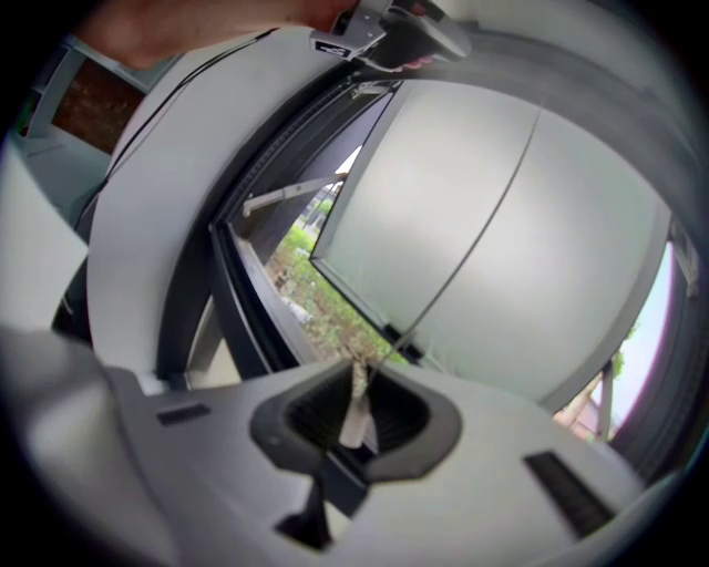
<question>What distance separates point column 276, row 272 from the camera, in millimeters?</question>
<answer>2082 mm.</answer>
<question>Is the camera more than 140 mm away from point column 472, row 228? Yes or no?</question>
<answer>Yes.</answer>
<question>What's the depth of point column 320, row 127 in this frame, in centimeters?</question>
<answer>31.9 cm.</answer>
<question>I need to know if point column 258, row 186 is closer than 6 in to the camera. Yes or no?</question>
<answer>No.</answer>
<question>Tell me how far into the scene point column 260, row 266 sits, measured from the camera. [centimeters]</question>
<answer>36.7 cm.</answer>
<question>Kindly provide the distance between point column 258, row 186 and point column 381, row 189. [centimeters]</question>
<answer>31.7 cm.</answer>
